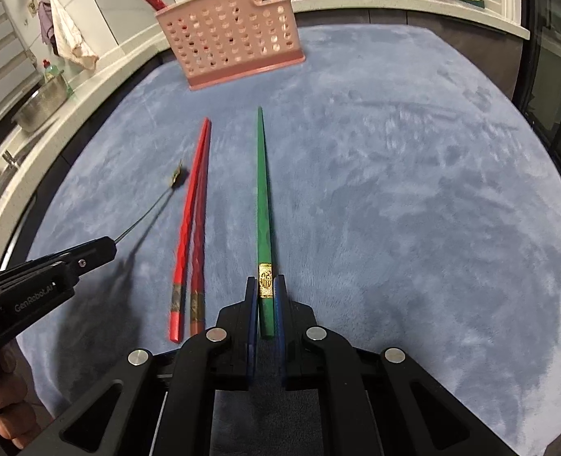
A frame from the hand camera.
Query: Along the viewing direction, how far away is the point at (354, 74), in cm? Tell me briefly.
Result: Around 26.3 cm.
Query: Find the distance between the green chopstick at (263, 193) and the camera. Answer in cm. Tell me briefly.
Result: Maybe 17.2 cm.
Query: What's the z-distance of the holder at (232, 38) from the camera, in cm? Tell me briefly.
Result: The depth is 26.8 cm.
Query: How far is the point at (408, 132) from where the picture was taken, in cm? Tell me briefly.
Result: Looks like 19.3 cm.
